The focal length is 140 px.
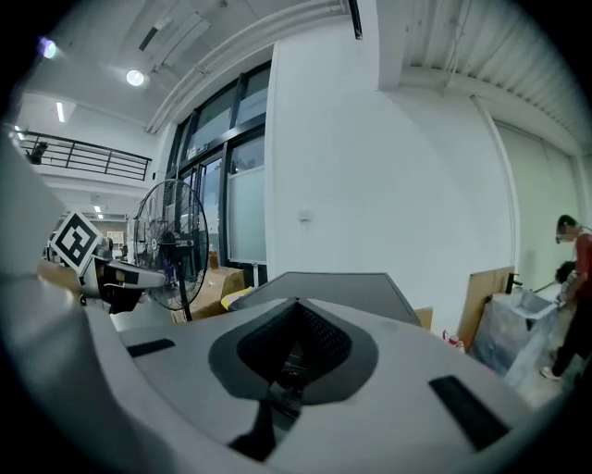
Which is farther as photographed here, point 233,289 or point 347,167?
point 233,289

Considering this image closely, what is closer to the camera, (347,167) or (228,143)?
(347,167)

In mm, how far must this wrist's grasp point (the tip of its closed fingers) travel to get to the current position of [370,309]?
376

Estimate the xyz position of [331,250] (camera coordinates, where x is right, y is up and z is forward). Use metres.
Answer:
(0.252, -0.135, 1.025)

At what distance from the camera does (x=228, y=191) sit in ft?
6.259

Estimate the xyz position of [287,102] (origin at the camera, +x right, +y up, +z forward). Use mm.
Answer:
(-115, 1388, 1168)

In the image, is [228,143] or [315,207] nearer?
[315,207]

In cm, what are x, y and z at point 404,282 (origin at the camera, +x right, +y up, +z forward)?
(76.2, -36.1, 82.5)

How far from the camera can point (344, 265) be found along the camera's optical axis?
3.239 feet

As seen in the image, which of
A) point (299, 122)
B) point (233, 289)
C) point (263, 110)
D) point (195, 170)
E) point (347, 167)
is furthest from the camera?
point (195, 170)

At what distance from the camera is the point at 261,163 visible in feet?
5.588

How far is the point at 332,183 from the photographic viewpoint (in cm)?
102.1

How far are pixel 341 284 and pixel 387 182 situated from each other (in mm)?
787

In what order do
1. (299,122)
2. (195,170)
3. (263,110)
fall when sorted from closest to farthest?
(299,122) < (263,110) < (195,170)

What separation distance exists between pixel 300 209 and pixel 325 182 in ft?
0.952

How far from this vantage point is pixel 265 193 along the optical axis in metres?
1.245

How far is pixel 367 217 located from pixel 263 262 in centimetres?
129.3

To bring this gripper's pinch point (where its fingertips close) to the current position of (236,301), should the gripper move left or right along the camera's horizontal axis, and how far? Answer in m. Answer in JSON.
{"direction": "left", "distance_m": 0.224}

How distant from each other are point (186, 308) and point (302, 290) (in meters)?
0.816

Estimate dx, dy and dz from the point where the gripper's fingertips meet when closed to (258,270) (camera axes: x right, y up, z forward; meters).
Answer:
(-0.521, -0.461, 1.690)

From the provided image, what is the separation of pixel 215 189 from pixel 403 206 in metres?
2.456

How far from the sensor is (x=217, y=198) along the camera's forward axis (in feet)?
6.492

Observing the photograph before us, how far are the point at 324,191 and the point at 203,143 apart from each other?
2.956 meters

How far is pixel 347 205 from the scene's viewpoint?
0.981 m

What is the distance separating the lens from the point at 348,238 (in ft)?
3.214

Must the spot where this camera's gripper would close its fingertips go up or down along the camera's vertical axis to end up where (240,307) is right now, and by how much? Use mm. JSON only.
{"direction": "down", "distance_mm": 203}

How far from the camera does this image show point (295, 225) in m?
1.137
